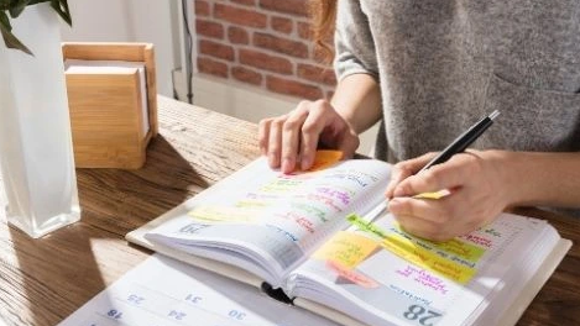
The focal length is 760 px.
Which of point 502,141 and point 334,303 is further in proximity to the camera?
point 502,141

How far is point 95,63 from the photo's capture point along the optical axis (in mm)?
995

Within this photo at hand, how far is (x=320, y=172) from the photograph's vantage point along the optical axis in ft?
2.92

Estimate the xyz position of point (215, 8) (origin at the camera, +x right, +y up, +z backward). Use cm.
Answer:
(-26, 55, -267)

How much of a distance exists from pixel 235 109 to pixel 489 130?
69.8 inches

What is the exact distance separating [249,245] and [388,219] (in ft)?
0.53

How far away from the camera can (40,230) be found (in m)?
0.80

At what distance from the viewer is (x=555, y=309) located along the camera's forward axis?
0.68 metres

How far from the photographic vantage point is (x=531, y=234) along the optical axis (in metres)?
0.77

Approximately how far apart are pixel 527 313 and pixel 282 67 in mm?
1976

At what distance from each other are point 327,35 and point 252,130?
28 cm

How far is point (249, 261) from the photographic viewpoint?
71cm

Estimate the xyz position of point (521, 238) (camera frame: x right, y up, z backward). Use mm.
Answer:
(228, -75, -759)

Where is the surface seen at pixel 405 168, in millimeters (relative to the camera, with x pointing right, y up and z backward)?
(123, -6, -816)

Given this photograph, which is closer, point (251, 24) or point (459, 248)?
point (459, 248)

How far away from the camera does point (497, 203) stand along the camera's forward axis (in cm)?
78

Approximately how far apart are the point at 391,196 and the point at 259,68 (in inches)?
75.8

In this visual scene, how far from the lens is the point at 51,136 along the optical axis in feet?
2.57

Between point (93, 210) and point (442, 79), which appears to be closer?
point (93, 210)

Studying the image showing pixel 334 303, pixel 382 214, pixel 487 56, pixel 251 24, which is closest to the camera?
pixel 334 303

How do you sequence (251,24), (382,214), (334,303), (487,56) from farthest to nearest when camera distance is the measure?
(251,24), (487,56), (382,214), (334,303)

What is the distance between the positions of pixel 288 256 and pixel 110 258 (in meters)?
0.19

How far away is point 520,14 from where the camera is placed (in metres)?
0.99
